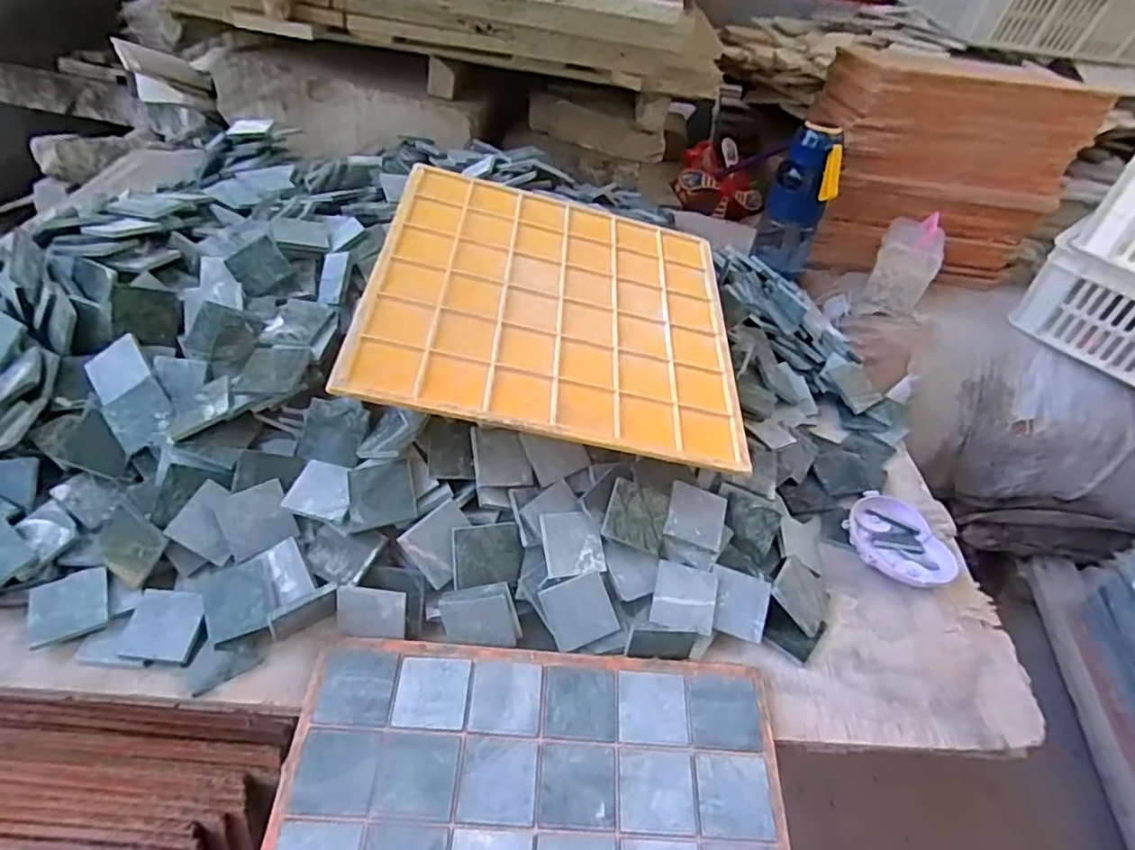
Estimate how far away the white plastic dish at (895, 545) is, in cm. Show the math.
Edge pixels: (857, 499), (943, 585)
Real span ≈ 11.3 cm
Apparent span = √((943 − 857)² + (585 − 499)²) = 122 px
Focal length ≈ 630 px
Distance from the camera = focal length × real span ÷ apparent span = 630 × 11.3 ÷ 122 = 58.4 cm
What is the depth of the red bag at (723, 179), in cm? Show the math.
Edge pixels: (674, 193), (761, 193)
Real span ≈ 17.7 cm
Apparent span = 761 − 674 = 87 px
Distance from the camera = focal length × real span ÷ apparent span = 630 × 17.7 ÷ 87 = 128.2 cm
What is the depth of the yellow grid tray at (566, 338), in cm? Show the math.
Edge pixels: (327, 380), (751, 466)
Real span ≈ 39.8 cm
Apparent span = √((751 − 327)² + (466 − 380)²) = 433 px
Distance from the camera = focal length × real span ÷ apparent span = 630 × 39.8 ÷ 433 = 57.9 cm
